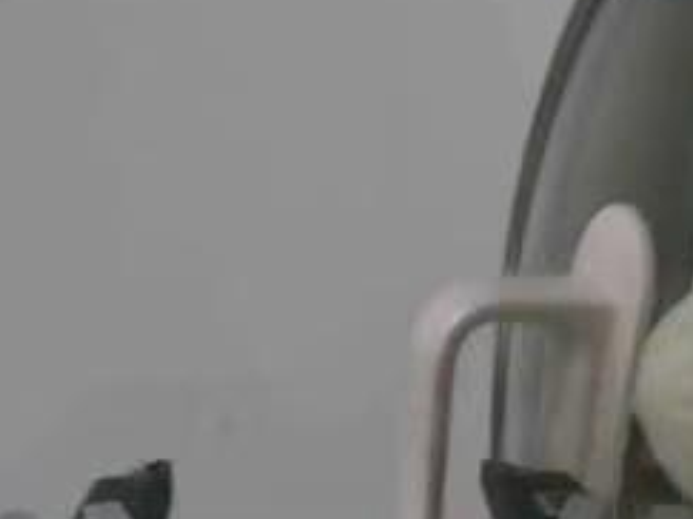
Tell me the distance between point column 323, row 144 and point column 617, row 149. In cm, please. About 22.1 cm, straight-line.
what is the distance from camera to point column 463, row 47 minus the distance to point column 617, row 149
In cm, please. by 20.2 cm
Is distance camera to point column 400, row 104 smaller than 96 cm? Yes
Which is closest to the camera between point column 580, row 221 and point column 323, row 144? Point column 580, row 221.
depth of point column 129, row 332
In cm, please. Its depth is about 50.2 cm.
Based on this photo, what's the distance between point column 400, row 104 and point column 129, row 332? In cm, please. Estimated: 19.2 cm.
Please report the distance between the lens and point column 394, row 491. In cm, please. 52.5 cm.
